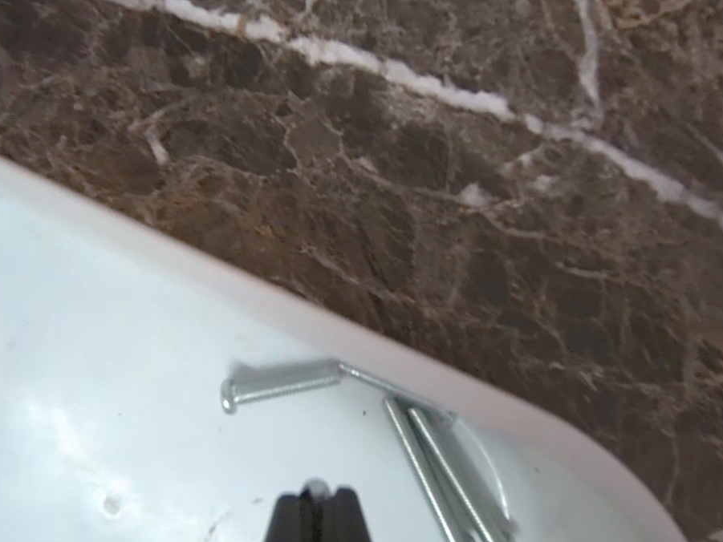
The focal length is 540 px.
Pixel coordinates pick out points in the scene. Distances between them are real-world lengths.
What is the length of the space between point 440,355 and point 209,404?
6.7 cm

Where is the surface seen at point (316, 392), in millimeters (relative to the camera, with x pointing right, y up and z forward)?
(-14, -32, 157)

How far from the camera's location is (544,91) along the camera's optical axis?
15.7 centimetres

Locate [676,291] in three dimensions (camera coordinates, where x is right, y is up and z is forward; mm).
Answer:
(86, -4, 161)

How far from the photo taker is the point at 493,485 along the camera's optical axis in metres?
0.160

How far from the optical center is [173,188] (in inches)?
6.09

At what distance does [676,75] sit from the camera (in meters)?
0.158

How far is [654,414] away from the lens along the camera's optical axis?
0.535 feet

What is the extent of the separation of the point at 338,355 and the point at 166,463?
5.8 centimetres

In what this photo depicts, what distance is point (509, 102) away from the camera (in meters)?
0.157

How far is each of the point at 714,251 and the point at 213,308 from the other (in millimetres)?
141

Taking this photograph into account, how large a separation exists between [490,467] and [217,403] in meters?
0.078

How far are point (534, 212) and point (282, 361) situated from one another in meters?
0.082

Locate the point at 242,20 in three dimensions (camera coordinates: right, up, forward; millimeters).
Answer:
(-36, 70, 153)

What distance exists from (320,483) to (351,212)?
7.2 cm

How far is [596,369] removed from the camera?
0.162m

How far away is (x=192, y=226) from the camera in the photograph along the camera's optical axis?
15.5 centimetres

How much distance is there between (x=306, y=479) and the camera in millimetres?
158
